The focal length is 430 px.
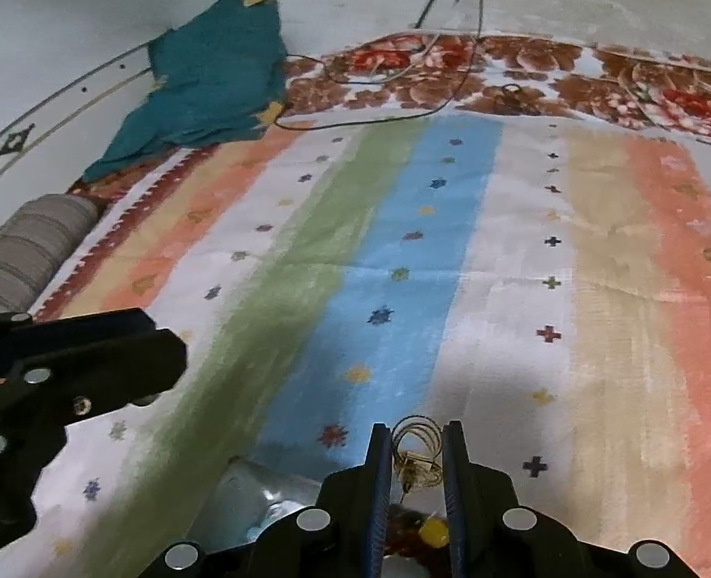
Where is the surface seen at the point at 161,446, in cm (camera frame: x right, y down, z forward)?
(-16.2, 12.1, 30.8)

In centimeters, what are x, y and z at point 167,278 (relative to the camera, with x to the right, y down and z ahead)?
(-22.8, -1.7, 48.6)

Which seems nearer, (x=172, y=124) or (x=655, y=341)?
(x=655, y=341)

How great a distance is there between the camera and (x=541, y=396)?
0.908ft

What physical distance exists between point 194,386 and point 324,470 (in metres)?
0.147

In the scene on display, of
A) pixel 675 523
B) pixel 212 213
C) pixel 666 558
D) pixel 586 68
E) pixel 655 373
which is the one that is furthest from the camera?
pixel 586 68

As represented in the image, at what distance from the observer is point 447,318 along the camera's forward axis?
0.352m

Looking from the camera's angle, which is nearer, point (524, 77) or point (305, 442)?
point (305, 442)

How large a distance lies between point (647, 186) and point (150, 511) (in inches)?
24.85

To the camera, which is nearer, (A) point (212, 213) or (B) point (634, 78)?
(A) point (212, 213)

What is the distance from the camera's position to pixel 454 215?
18.17 inches

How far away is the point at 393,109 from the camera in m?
0.749

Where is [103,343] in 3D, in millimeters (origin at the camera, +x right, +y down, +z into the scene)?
(-67, 12, 99)

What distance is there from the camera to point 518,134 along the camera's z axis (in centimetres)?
59.8

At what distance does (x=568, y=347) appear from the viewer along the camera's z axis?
0.989 ft

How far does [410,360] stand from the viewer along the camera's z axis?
1.084 ft

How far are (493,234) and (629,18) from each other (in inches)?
29.06

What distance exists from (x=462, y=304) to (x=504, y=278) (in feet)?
0.162

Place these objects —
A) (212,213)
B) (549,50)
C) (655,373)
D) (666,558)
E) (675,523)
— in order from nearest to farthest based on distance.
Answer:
(666,558), (675,523), (655,373), (212,213), (549,50)

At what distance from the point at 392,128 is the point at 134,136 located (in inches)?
22.95

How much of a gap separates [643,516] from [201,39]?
4.202ft

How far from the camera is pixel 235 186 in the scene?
63.0 centimetres

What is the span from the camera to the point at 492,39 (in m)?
0.824
